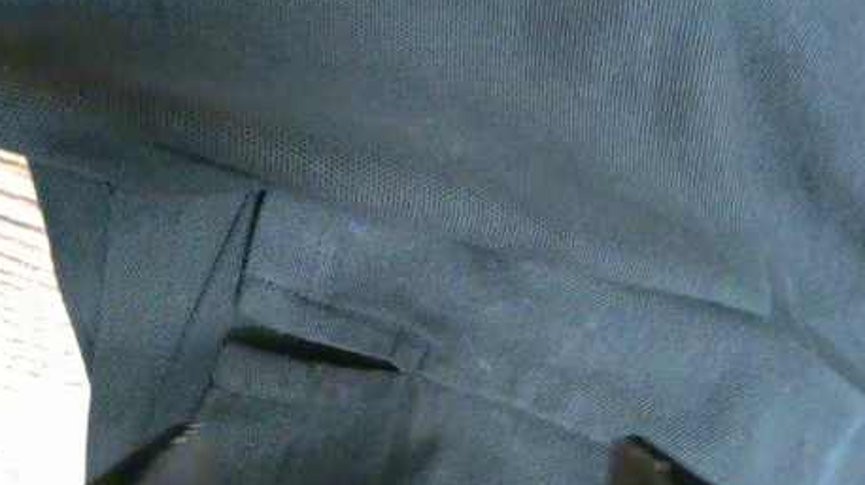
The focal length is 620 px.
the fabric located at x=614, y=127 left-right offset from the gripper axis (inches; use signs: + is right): 1.8
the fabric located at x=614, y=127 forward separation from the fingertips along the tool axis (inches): 2.4
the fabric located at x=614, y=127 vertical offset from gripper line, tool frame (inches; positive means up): 1.4
